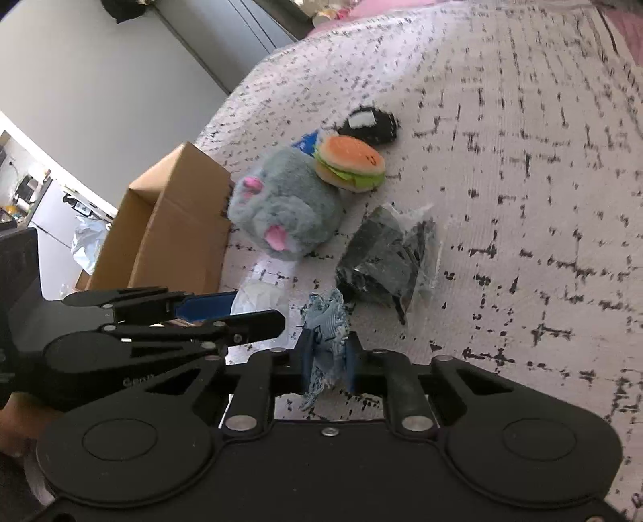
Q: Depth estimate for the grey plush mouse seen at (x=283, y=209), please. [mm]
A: 196 mm from the camera.
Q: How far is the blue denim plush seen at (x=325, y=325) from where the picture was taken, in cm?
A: I'd estimate 13.4 cm.
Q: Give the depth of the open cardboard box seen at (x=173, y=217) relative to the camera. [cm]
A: 26.1 cm from the camera.
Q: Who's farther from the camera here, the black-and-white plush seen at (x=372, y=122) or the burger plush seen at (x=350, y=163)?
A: The black-and-white plush sits farther back.
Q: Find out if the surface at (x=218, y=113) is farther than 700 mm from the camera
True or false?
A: False.
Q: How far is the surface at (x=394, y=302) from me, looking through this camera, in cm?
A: About 15.6 cm from the camera.
